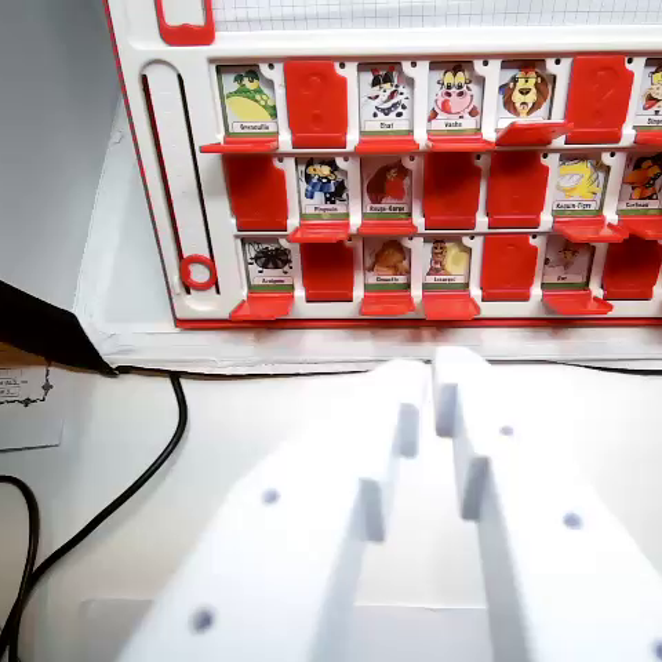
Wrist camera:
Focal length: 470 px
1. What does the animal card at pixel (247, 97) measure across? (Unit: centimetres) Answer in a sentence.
Edge to edge, the animal card at pixel (247, 97) spans 2.5 centimetres.
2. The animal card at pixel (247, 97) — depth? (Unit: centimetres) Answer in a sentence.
The z-distance from the camera to the animal card at pixel (247, 97) is 22.2 centimetres.
